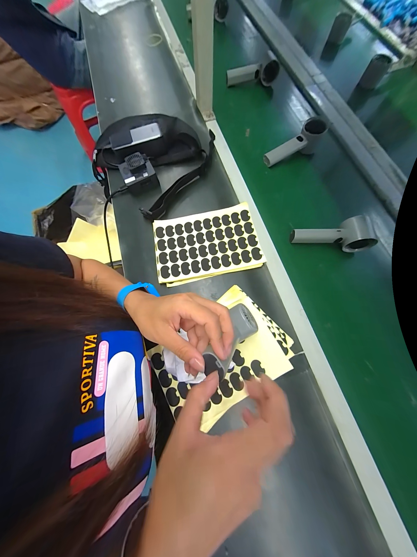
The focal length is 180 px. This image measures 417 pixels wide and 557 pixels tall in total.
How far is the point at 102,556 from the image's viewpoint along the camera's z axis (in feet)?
0.441

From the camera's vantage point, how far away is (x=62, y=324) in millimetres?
165

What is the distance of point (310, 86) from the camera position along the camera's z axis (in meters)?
0.560

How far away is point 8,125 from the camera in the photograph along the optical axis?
1.642 m

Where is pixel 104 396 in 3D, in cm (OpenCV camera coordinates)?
(-10.6, 12.0, 17.8)

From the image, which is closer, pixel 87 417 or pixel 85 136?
pixel 87 417

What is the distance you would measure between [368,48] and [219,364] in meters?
1.266

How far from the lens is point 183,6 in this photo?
771mm

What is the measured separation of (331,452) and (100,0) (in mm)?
1751

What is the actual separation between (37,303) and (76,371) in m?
0.071

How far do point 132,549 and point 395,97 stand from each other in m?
1.290

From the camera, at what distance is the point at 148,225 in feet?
1.396

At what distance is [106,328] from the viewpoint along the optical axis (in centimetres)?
20.0

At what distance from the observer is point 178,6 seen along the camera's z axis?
78.4 cm

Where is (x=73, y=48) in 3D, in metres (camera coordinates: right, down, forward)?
(-0.685, -1.170, 0.893)

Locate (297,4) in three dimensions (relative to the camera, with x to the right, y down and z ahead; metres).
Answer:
(0.380, -1.167, 0.749)

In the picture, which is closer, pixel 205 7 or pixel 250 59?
pixel 205 7

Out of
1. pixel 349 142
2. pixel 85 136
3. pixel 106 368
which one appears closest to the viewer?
pixel 106 368

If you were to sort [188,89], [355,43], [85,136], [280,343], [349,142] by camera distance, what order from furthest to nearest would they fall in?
1. [85,136]
2. [355,43]
3. [188,89]
4. [349,142]
5. [280,343]

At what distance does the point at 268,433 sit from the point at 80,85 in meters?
1.648

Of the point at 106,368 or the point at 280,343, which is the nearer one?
the point at 106,368

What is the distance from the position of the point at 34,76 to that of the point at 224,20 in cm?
171.9

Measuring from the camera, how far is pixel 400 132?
791 mm
